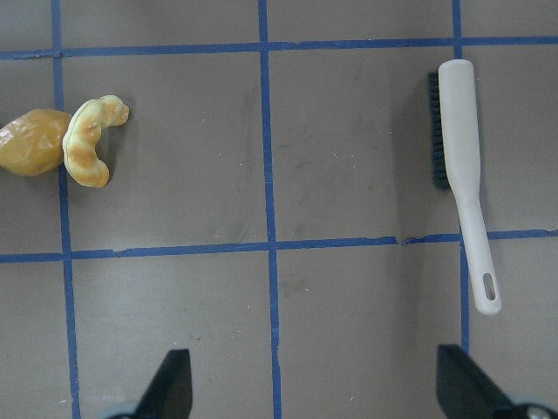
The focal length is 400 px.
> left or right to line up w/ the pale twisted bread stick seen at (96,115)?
left
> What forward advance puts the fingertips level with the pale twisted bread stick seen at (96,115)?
about 281 mm
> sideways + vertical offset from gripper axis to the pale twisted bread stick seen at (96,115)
left: 210 mm and up: 130 mm
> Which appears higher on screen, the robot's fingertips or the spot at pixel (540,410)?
the robot's fingertips
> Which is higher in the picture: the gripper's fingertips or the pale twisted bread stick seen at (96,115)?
the pale twisted bread stick seen at (96,115)
